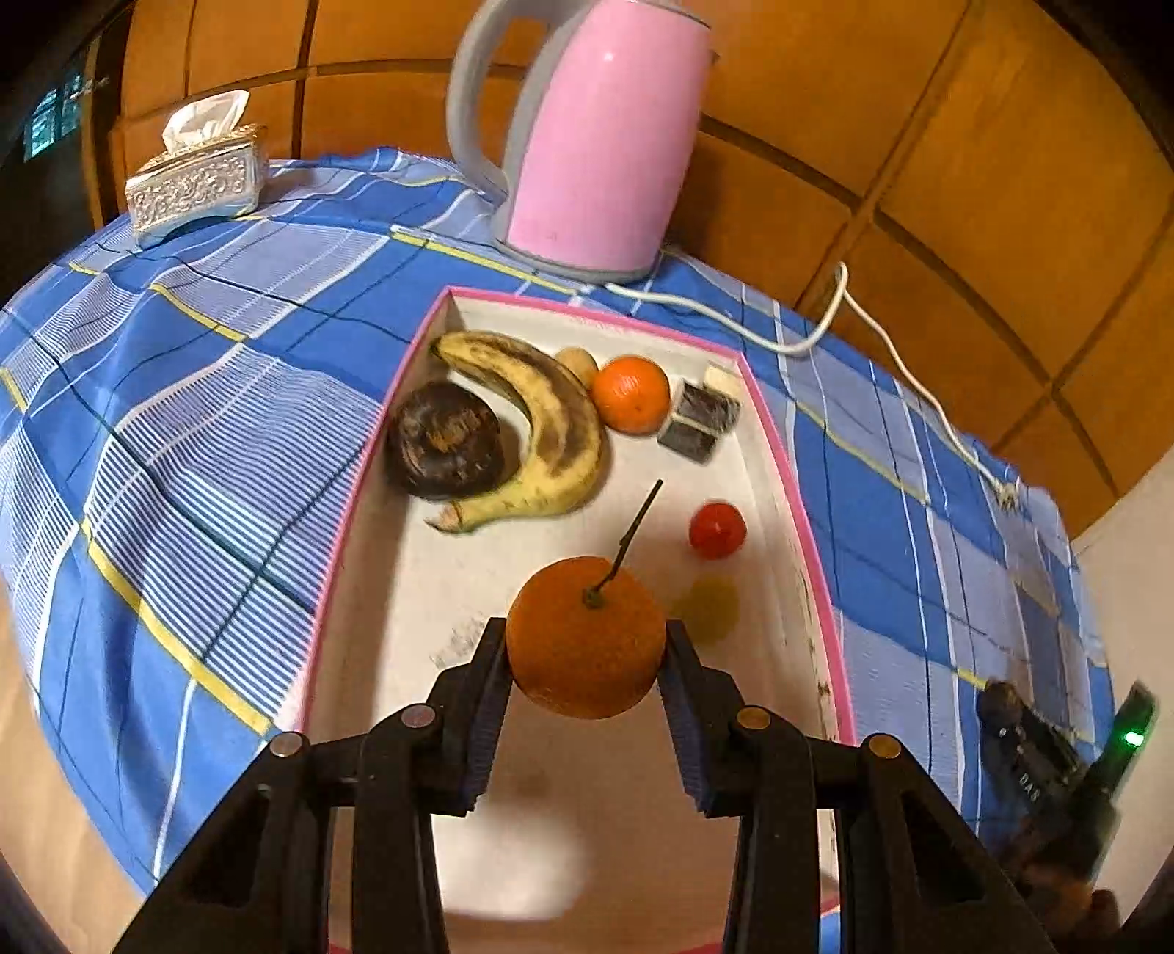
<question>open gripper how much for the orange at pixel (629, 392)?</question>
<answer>3.8 cm</answer>
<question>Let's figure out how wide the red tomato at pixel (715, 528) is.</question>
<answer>2.5 cm</answer>
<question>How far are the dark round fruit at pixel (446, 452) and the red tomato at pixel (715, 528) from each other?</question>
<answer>11.4 cm</answer>
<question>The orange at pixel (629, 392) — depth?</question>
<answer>20.6 cm</answer>
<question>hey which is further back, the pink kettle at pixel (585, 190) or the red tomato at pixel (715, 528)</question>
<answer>the pink kettle</answer>
